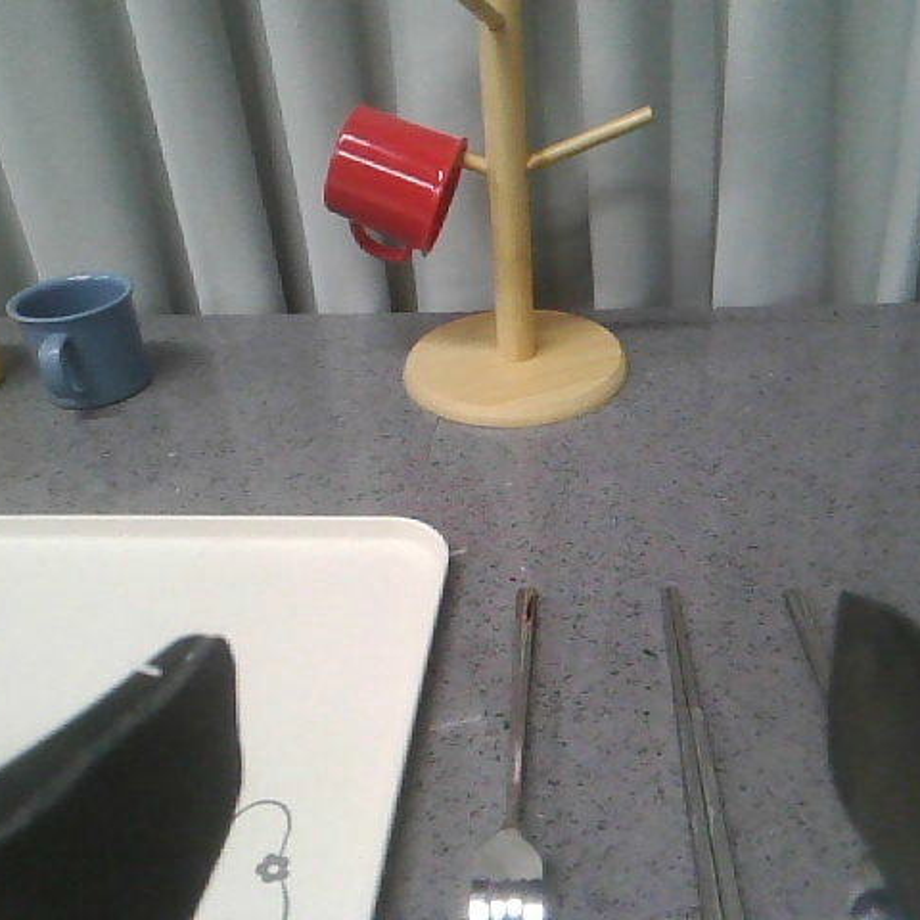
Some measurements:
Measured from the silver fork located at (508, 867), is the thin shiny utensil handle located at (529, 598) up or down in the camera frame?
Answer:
up
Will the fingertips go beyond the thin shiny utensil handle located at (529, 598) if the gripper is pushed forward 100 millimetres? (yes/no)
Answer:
No
